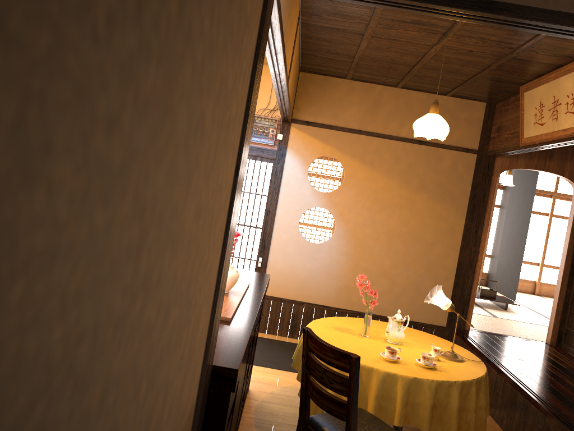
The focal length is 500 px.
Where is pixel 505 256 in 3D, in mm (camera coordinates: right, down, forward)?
(4052, 1021, 9222)

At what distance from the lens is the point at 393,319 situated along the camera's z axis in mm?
3693

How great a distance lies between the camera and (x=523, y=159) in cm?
564

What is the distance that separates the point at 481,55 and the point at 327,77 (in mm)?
1957

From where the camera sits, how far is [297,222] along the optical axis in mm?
5712

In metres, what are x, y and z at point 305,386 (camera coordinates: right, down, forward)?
(0.10, 1.03, 2.76)

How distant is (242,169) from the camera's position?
6.03 ft

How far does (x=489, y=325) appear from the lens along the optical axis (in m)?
6.21

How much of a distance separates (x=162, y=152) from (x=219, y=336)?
1655 millimetres

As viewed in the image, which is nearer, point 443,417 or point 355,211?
point 443,417

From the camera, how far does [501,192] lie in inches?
551

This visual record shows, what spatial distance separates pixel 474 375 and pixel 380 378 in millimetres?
695

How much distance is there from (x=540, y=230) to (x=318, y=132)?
35.7 ft

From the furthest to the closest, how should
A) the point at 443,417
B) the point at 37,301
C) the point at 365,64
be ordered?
the point at 365,64 → the point at 443,417 → the point at 37,301

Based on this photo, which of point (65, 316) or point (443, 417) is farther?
point (443, 417)

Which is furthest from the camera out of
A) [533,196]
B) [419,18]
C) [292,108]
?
[533,196]

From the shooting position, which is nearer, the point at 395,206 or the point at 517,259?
the point at 395,206

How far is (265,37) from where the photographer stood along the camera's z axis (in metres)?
1.85

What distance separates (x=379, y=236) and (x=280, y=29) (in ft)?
12.2

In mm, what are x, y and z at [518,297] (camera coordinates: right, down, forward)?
(4220, 1761, 9068)

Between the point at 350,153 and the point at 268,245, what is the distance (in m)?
1.41

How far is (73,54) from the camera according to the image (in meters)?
0.47

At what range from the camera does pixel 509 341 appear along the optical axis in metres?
5.52
